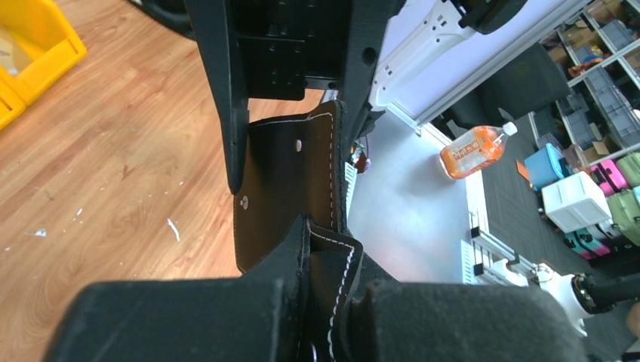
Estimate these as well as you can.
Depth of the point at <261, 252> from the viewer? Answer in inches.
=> I'd say 7.6 inches.
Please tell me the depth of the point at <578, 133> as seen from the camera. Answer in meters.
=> The camera is 4.246 meters from the point at <578, 133>.
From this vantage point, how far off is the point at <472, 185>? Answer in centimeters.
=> Close to 99.5 centimeters.
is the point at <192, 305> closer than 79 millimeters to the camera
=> Yes
